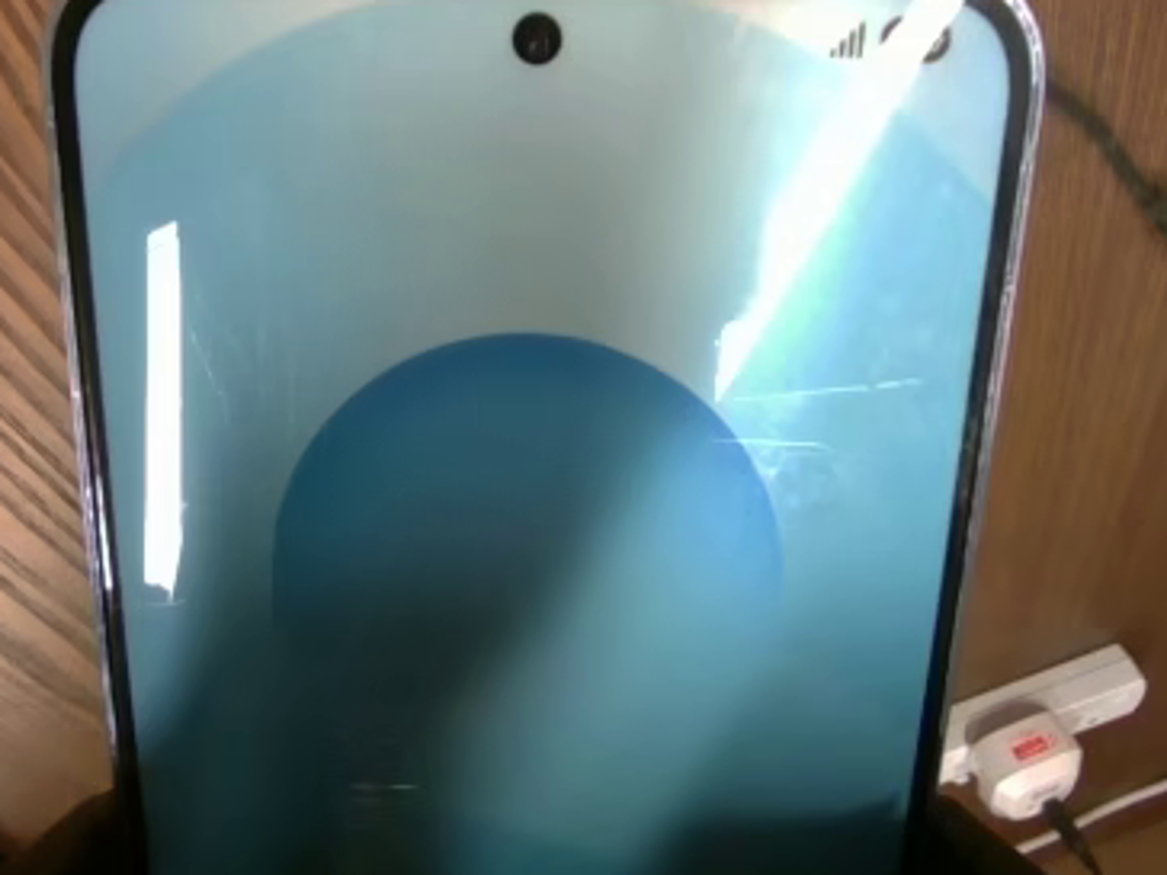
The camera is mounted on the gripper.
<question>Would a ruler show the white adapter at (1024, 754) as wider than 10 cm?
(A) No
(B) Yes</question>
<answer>(A) No</answer>
